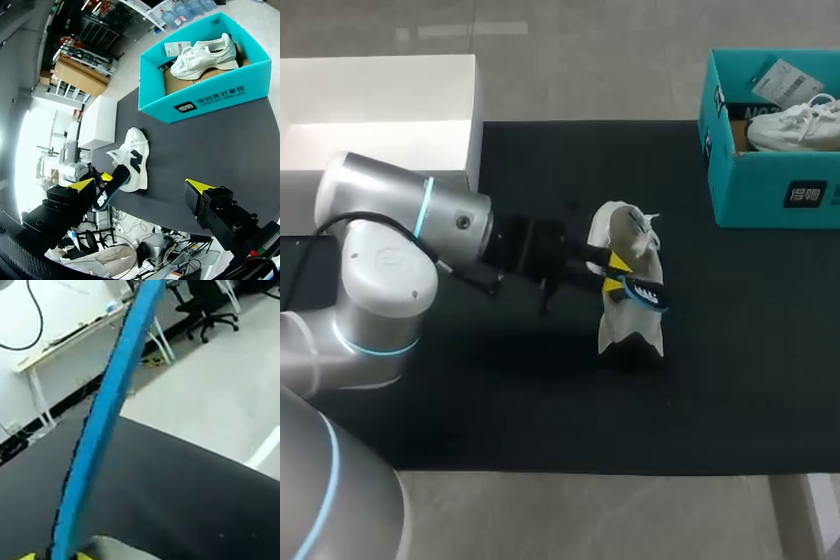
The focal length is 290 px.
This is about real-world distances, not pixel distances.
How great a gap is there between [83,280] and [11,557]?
3341mm

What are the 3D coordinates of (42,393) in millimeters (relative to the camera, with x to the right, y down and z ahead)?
(-1019, -288, 2933)

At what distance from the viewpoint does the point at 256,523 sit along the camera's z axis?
0.234m

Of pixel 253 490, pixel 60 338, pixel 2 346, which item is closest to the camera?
pixel 253 490

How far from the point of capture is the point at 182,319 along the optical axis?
3747 mm

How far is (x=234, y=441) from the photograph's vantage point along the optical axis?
156.7 cm

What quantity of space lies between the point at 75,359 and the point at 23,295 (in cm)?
92.1

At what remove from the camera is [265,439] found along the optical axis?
1.462m

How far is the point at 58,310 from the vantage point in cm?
299.0

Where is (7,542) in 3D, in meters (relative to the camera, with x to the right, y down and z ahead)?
(-0.178, 0.173, 0.348)

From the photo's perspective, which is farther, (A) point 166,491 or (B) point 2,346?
(B) point 2,346

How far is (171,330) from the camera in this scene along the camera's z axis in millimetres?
3698

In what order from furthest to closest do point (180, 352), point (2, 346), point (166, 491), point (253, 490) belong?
point (180, 352) > point (2, 346) > point (166, 491) > point (253, 490)

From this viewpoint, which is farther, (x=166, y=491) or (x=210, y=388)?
(x=210, y=388)

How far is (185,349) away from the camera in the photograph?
3.209 metres

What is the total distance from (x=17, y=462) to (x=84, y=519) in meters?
0.323

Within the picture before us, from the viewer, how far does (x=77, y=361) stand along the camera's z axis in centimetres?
321.6

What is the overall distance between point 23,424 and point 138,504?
9.834ft

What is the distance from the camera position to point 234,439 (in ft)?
5.193

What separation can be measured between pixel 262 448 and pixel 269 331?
67.48 inches

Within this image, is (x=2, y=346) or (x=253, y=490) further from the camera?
(x=2, y=346)

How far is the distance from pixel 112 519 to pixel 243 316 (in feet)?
11.833

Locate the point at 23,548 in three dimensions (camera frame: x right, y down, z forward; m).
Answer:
(-0.143, 0.166, 0.325)
